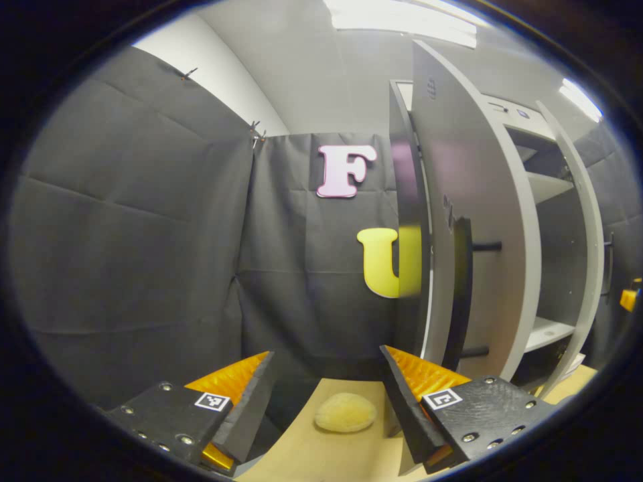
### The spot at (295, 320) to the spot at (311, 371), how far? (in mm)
297 millimeters

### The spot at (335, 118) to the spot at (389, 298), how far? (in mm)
2414 millimeters

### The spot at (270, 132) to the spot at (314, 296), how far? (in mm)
1951 millimeters

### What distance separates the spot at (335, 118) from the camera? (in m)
2.217 meters

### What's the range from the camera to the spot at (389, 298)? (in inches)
31.9 inches

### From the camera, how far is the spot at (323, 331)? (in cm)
81.5 centimeters

